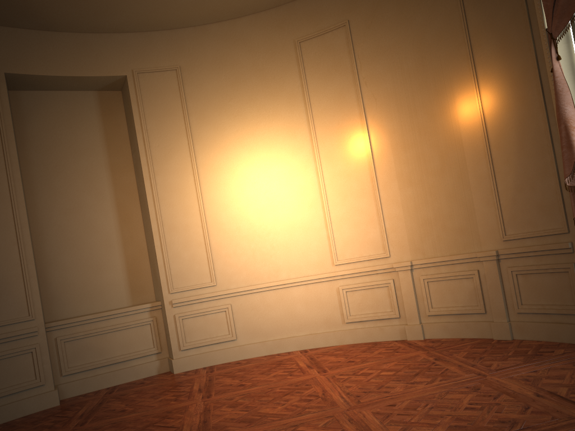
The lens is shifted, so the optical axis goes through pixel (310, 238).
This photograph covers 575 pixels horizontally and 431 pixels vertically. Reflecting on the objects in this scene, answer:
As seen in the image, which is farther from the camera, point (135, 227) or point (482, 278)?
point (135, 227)

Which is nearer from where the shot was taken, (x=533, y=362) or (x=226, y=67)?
(x=533, y=362)

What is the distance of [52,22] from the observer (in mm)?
5676

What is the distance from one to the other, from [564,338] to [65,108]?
6210 mm

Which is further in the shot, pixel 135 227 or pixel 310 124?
pixel 135 227

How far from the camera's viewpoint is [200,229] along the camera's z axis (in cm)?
625

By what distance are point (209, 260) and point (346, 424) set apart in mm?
3397

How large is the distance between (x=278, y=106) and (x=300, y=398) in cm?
365

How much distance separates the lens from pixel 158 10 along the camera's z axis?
229 inches

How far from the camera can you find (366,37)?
5.73 metres

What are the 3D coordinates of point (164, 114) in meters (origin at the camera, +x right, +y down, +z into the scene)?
(-1.84, -1.55, 6.25)

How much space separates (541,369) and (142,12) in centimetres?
558

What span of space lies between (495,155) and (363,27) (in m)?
2.22

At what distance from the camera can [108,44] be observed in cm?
613

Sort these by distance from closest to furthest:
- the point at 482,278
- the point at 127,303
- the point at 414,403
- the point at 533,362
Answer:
1. the point at 414,403
2. the point at 533,362
3. the point at 482,278
4. the point at 127,303

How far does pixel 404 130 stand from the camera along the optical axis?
5553mm

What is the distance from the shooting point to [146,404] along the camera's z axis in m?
4.81

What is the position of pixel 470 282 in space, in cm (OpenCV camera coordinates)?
(167, 46, 520)

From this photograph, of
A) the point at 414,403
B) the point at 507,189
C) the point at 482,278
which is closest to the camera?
the point at 414,403

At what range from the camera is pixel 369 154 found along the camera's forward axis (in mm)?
5803

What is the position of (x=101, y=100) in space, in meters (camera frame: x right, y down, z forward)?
(-2.73, -1.80, 6.51)

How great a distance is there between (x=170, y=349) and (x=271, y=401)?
2444mm

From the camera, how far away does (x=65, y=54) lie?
5916 millimetres
